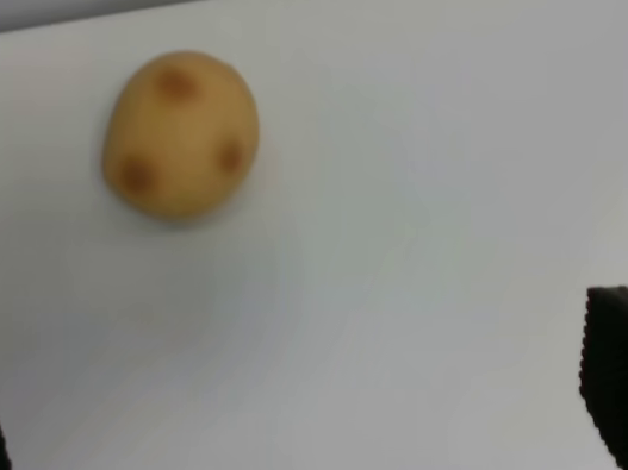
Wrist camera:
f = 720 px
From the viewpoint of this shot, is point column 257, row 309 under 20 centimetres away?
no
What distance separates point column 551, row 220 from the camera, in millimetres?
It's 348 millimetres away.
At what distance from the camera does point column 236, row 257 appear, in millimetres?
Its depth is about 342 millimetres.
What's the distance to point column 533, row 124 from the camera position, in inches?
Its depth is about 14.3 inches.
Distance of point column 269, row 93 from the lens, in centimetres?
That's 37.1 centimetres.
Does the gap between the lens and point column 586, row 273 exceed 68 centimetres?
no
